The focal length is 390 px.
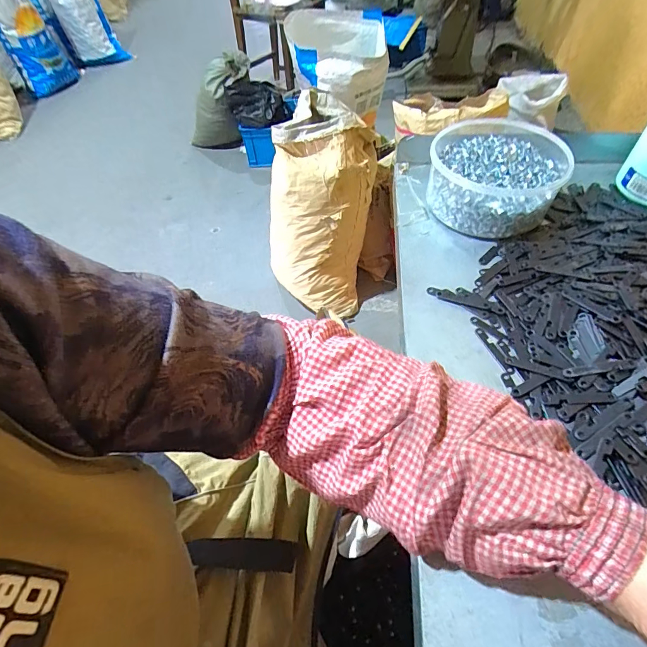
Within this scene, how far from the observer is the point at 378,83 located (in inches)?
55.63

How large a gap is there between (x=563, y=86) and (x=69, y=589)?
2.363 meters

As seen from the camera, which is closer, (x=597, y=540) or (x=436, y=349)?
(x=597, y=540)

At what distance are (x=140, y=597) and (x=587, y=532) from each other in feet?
0.769

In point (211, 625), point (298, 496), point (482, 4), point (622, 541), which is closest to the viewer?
point (622, 541)

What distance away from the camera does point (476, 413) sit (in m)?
0.245

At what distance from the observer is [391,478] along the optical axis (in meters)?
0.238

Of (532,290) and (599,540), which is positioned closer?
(599,540)

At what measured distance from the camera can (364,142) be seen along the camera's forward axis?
123.0cm

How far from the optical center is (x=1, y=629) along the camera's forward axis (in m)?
0.153

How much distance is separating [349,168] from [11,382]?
3.607ft

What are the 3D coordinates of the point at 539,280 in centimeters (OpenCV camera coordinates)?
(21.7, -4.4, 39.0)

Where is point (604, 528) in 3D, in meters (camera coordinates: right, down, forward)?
(0.139, 0.101, 0.191)

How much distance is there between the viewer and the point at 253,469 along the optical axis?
1.642 feet

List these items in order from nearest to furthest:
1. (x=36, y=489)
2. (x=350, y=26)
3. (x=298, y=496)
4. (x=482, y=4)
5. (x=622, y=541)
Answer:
(x=36, y=489), (x=622, y=541), (x=298, y=496), (x=350, y=26), (x=482, y=4)

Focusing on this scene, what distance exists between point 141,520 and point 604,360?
354 millimetres

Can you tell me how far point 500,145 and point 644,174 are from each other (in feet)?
0.537

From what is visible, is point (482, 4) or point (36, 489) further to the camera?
point (482, 4)

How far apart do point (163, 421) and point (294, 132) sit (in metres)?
1.063

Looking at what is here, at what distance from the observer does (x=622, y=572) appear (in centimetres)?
18.3

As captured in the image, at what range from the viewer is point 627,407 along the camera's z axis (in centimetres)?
29.2

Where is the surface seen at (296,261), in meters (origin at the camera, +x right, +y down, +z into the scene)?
(-0.092, -0.207, 1.302)

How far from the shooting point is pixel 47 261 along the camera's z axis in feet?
0.580
